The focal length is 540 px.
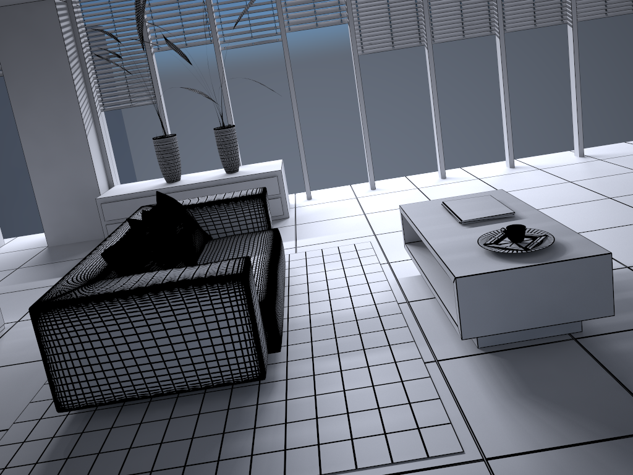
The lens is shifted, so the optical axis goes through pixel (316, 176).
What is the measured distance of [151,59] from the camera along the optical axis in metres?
5.19

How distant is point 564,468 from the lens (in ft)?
5.48

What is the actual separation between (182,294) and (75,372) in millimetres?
558

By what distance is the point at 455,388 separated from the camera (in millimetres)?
2135

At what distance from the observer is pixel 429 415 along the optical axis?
2.00m

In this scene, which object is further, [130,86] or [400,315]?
[130,86]

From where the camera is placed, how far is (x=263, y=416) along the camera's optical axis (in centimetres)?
214

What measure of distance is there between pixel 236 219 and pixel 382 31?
2.74m

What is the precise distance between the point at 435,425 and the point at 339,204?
329 centimetres

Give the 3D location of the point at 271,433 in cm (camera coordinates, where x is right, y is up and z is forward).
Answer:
(-17, -96, 204)

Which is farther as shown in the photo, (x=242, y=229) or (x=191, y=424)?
(x=242, y=229)

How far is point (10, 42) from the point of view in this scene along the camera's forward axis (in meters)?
4.86

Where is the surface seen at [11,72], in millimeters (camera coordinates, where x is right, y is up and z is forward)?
(-2746, 943, 4904)

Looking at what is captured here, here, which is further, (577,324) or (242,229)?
(242,229)

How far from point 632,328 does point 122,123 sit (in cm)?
1684

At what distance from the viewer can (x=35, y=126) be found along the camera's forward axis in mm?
5007

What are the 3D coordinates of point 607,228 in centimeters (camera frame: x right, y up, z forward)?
(190, -34, 355)

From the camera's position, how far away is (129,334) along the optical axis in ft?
7.23

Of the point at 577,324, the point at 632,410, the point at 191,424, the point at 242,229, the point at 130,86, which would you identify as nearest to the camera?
the point at 632,410

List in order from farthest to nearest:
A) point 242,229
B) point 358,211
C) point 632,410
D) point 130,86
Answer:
point 130,86
point 358,211
point 242,229
point 632,410

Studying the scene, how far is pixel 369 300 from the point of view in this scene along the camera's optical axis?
3.01 m

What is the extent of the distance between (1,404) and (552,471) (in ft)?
7.71

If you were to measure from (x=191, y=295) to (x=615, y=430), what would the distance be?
157 cm
